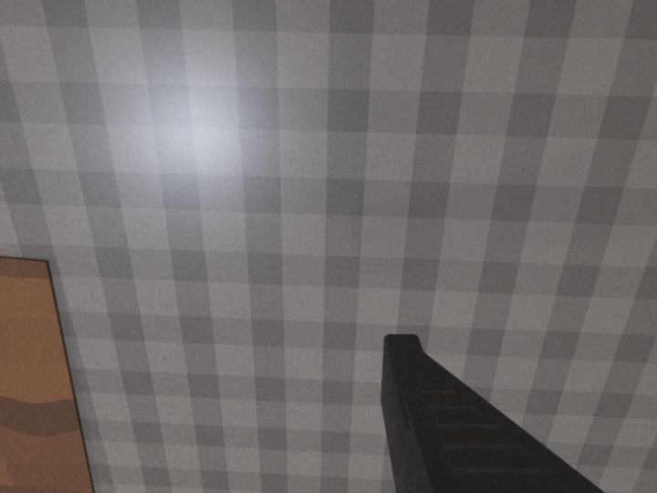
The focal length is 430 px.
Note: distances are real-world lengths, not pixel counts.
Question: I'd like to know the distance between point <432, 130> and point <536, 393>. Roughly is fine.
Answer: Measured in 3D, the distance from point <432, 130> to point <536, 393> is 4 inches.

Question: For this image, determine the depth of point <568, 417>. Roughly is fine.
Answer: Looking through the camera, point <568, 417> is about 6 inches away.

Question: Say the depth of point <524, 321>. Roughly is fine.
Answer: In this image, the depth of point <524, 321> is roughly 5 inches.

Question: What distance is there between point <568, 417> and point <524, 321>? Roughly is fine.
Answer: A string stretched from point <568, 417> to point <524, 321> would measure 2 inches.

Question: What's the straight distance from point <99, 298> over to point <179, 7>? Roughly is fine.
Answer: The estimated distance from point <179, 7> to point <99, 298> is 4 inches.

Question: If you measured from the camera, would point <430, 40> or point <536, 393> be closer?
Answer: Comparing point <430, 40> with point <536, 393>, the nearer to the camera is point <430, 40>.

Question: Find the depth of point <432, 130>. Roughly is fine.
Answer: From the lens, point <432, 130> is about 4 inches away.

Question: How far does point <179, 7> lie from the point of view of this shot? Roughly is fine.
Answer: Point <179, 7> is at a depth of 4 inches.

